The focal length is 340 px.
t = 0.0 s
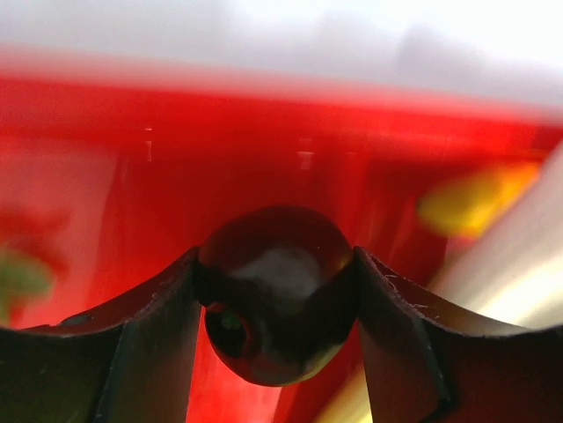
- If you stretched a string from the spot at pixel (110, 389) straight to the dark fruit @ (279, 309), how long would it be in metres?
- 0.052 m
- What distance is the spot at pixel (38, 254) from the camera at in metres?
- 0.136 m
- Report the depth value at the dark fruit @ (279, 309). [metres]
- 0.108 m
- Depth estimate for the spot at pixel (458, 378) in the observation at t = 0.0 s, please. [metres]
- 0.062 m
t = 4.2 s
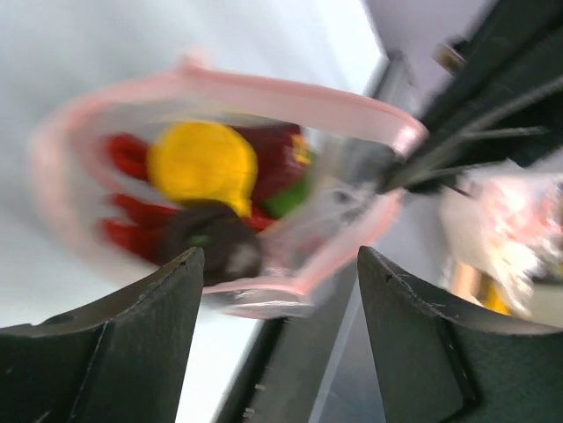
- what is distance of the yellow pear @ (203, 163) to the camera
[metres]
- 0.219 m
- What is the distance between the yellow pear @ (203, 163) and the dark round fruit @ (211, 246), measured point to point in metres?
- 0.059 m
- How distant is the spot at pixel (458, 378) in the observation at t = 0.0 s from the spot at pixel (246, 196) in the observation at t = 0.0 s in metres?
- 0.109 m
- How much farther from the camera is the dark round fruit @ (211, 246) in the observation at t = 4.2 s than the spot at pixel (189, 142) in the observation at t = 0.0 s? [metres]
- 0.050 m
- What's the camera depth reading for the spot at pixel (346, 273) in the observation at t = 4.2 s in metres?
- 0.512 m
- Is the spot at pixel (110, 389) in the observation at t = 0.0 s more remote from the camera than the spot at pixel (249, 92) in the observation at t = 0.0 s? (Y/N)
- N
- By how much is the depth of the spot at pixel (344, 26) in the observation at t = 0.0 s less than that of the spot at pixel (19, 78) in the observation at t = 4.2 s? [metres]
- 0.079 m
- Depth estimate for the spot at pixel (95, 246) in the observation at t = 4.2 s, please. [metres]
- 0.254 m
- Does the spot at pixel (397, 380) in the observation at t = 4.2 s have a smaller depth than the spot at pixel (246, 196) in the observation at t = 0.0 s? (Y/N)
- Y
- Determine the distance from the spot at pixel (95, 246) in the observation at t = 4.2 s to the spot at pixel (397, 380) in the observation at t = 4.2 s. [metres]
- 0.234 m
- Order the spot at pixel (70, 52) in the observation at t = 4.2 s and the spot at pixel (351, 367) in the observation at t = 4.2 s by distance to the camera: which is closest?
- the spot at pixel (70, 52) in the observation at t = 4.2 s
